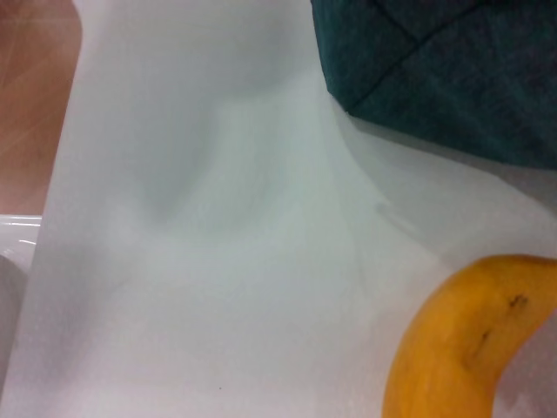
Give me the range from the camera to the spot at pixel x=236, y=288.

Somewhere near 264 mm.

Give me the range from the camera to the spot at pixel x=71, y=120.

Somewhere near 298 mm.

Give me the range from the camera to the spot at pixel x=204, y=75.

Somewhere near 303 mm.

